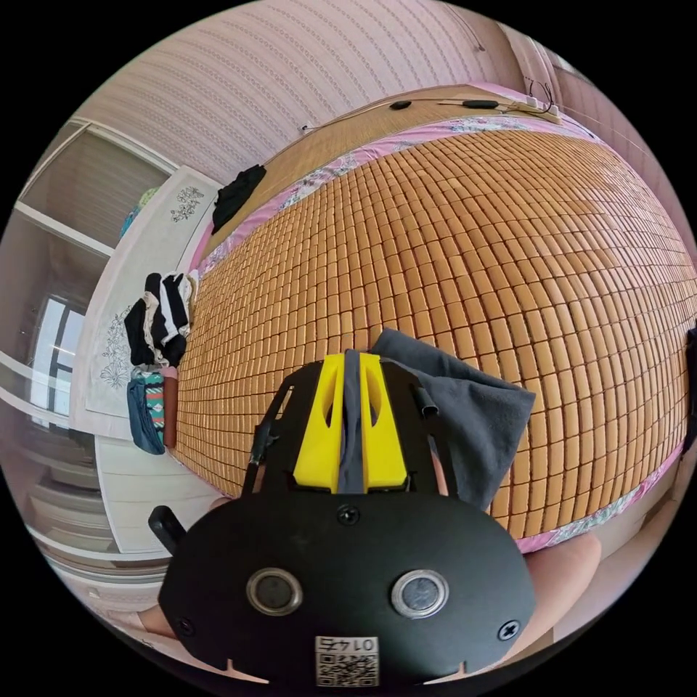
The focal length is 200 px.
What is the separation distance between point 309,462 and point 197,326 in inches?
35.09

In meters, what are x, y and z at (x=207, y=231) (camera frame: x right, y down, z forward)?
(-1.005, -0.869, 1.077)

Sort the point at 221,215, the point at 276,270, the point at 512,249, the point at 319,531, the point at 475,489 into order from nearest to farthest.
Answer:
the point at 319,531, the point at 475,489, the point at 512,249, the point at 276,270, the point at 221,215

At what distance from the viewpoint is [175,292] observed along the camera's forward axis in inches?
26.90

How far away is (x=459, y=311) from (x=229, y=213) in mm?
1387

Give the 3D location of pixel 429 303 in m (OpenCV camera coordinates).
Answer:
(0.119, -0.077, 0.282)

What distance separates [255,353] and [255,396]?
0.100m

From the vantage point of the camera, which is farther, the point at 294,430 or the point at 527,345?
the point at 527,345

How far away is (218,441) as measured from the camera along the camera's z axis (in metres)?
0.446

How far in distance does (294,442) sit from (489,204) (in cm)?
45.1

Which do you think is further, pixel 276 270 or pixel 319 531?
pixel 276 270

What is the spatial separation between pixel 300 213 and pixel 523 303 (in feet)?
2.080

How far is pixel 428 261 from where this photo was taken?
0.297 meters

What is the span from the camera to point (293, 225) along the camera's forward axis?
52.5cm

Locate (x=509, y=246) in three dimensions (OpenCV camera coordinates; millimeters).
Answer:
(248, -167, 229)

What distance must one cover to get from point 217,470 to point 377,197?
792mm

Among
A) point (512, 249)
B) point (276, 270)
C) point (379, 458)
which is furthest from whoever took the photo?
point (276, 270)

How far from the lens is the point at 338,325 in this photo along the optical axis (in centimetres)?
35.3

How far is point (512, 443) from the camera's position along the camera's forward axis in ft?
0.571

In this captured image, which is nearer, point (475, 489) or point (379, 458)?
point (379, 458)

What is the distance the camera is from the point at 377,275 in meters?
0.340

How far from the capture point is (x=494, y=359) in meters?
0.218

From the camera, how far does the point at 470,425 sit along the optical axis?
0.203 meters
